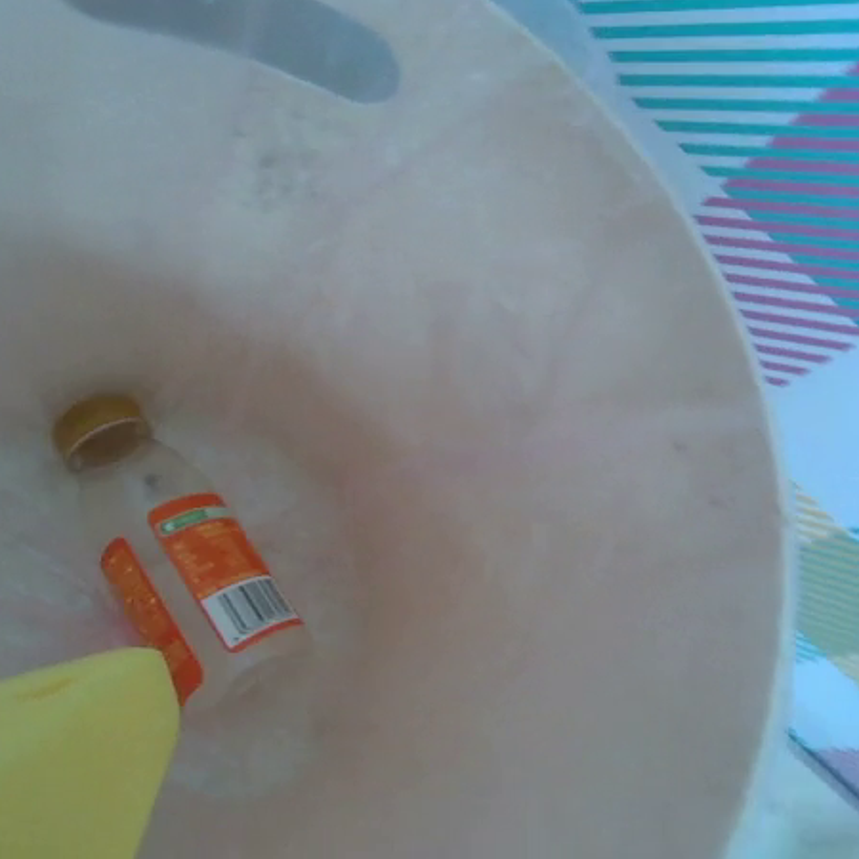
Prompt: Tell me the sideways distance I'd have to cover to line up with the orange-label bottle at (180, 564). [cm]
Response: Lining my fingers up with the orange-label bottle at (180, 564) takes a sideways move of 15.8 cm to the left.

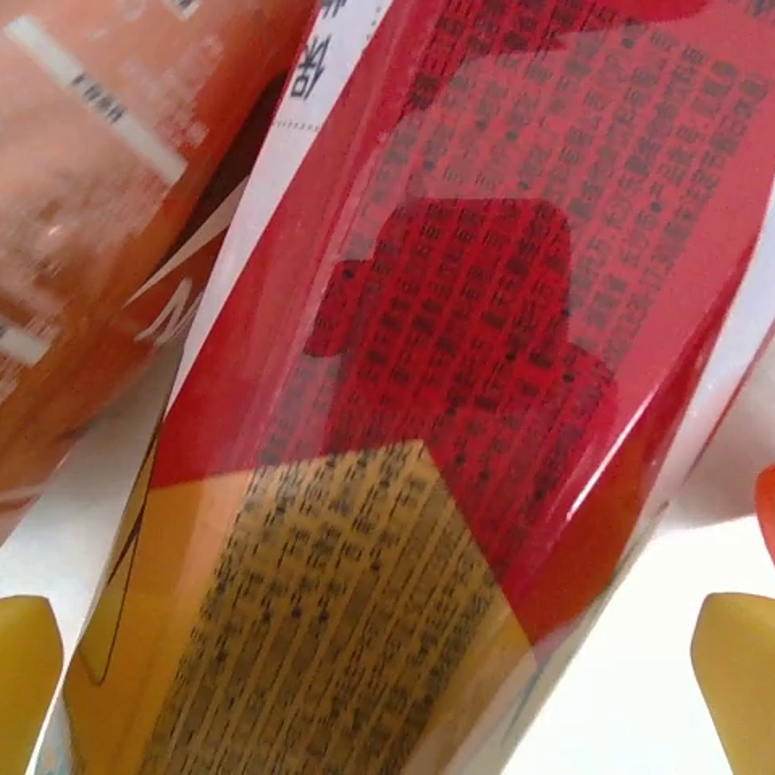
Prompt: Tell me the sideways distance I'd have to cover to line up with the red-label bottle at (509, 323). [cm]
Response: Lining my fingers up with the red-label bottle at (509, 323) takes a sideways move of 1.3 cm to the right.

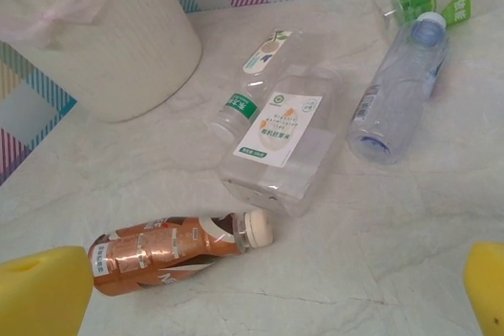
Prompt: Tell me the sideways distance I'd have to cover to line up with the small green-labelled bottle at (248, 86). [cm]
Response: Lining my fingers up with the small green-labelled bottle at (248, 86) takes a sideways move of 2.9 cm to the left.

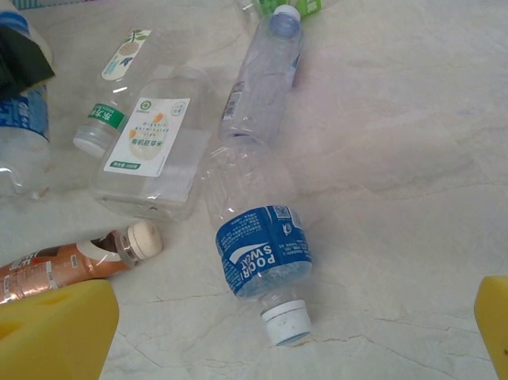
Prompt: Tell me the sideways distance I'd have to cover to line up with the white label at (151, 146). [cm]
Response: Lining my fingers up with the white label at (151, 146) takes a sideways move of 12.9 cm to the left.

